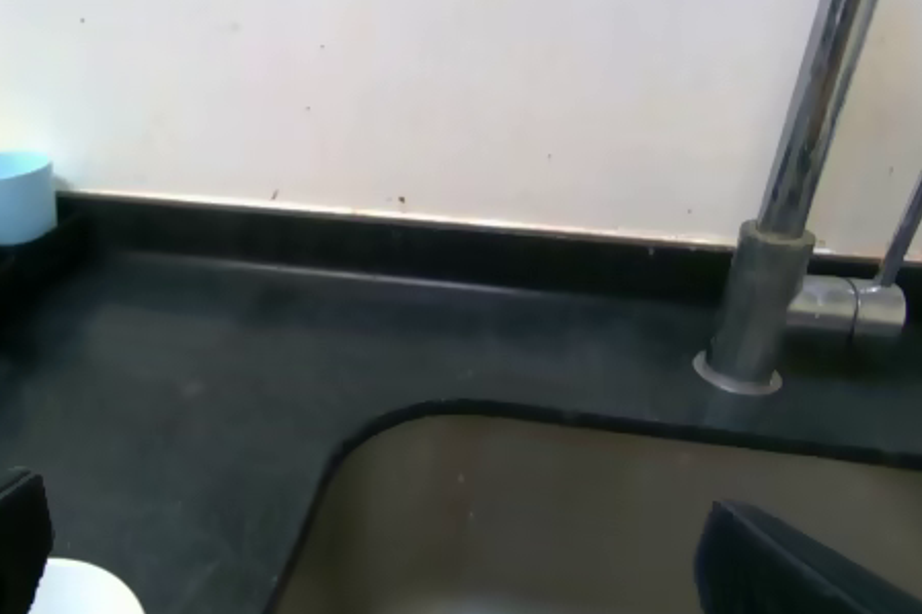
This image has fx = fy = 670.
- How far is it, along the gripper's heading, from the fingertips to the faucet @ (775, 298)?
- About 25.0 cm.
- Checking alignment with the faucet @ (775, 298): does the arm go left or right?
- Right.
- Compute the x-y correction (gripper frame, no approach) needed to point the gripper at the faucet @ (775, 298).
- Right: 21.3 cm, down: 10.1 cm.
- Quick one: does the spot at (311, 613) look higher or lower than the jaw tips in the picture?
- Lower.
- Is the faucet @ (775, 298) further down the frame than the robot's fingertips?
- No.
